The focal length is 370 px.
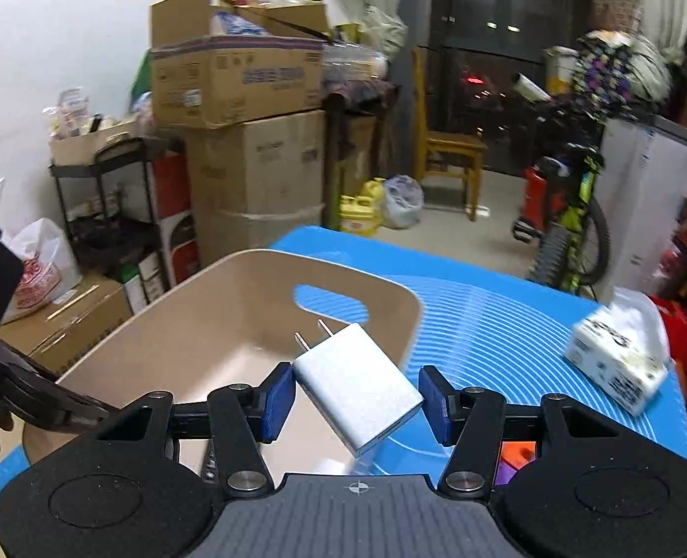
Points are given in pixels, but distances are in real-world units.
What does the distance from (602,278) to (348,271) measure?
141.4 centimetres

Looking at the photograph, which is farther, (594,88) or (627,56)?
(594,88)

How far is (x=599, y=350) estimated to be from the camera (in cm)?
35.2

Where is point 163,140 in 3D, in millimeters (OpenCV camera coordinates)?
(-553, -423, 983)

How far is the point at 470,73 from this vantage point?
258.0cm

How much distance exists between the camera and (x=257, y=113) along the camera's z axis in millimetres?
900

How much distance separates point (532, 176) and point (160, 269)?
1.96 meters

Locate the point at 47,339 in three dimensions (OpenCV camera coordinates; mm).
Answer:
(-746, 144, 703)

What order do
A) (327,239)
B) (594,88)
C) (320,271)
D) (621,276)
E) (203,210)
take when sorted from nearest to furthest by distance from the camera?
(320,271)
(327,239)
(203,210)
(621,276)
(594,88)

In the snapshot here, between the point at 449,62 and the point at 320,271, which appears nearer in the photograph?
the point at 320,271

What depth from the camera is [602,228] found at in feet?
3.74

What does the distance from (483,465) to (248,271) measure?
0.34 meters

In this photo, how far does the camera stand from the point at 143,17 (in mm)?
1019

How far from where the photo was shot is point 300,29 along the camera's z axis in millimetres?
997

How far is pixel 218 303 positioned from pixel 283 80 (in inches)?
32.20

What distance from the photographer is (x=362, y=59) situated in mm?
1299

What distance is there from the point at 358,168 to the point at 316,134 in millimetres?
519

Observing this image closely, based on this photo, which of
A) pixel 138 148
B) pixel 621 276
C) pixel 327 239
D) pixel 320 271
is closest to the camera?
pixel 320 271

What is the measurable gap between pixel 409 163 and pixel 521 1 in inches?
72.85

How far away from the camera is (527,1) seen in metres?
2.07

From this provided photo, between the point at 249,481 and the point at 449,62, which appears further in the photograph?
the point at 449,62

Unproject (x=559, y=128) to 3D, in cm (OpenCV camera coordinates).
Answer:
(76.3, -54.6, 108.2)

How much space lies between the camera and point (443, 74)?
8.727 feet
